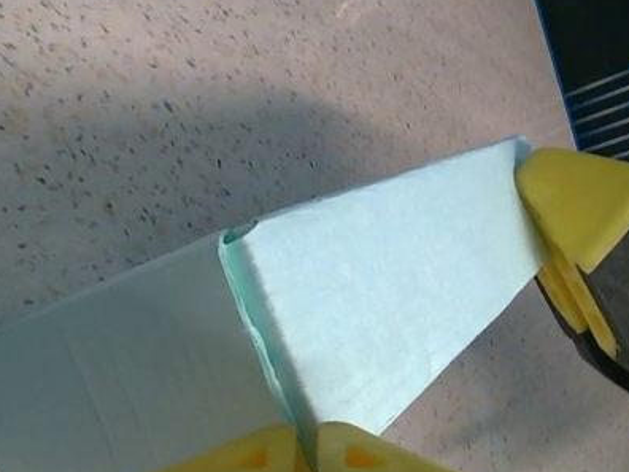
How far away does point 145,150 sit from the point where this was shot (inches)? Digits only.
8.4
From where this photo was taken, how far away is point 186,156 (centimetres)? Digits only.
22.9
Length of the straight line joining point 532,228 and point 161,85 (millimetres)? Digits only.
140
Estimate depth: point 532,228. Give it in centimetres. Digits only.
19.0
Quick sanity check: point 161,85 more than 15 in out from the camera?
Nope
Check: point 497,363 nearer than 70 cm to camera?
Yep
